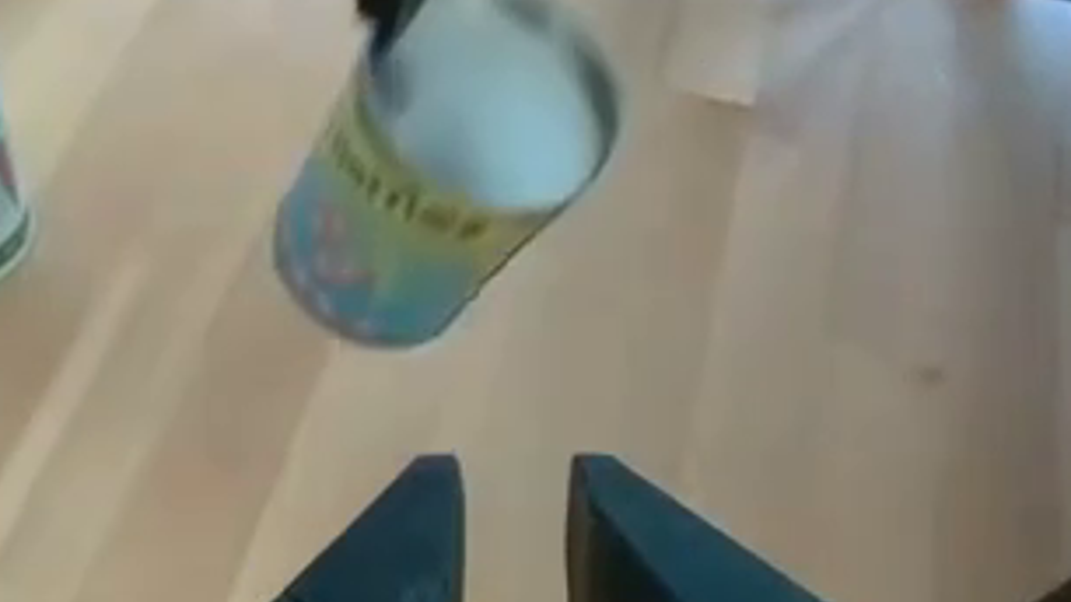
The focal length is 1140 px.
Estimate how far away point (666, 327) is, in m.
0.462
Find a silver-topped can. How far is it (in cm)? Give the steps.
Location: (460, 152)
Edge pixels: (352, 83), (524, 243)
Size in the image = √((524 - 352)² + (243 - 83)²) = 235 px
Real size ≈ 6.0 cm
Distance = focal length × real size / size in the image = 1140 × 6.0 / 235 = 29.1 cm
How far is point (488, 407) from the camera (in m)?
0.437
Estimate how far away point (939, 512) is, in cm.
42.4
